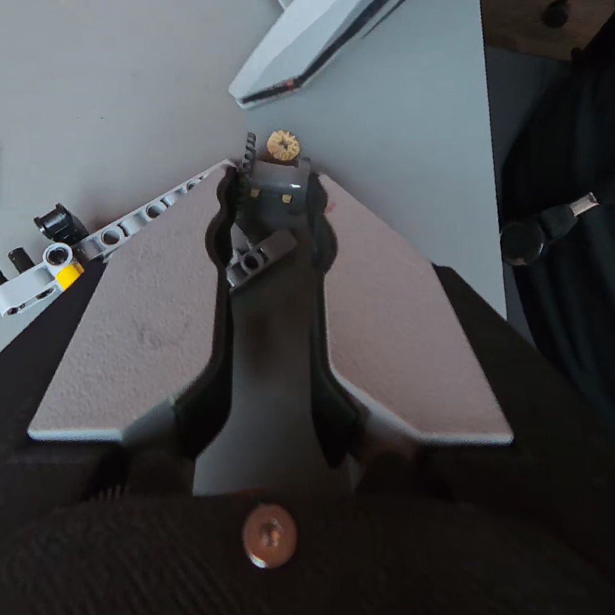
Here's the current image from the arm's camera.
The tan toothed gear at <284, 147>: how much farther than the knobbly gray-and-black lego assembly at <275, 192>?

22 millimetres.

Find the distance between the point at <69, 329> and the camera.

79 millimetres.

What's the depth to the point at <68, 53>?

150 millimetres.

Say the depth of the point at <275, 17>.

177 millimetres.

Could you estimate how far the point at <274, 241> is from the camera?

157 millimetres.

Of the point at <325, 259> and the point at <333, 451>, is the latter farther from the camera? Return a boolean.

True

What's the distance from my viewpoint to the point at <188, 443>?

76 millimetres.

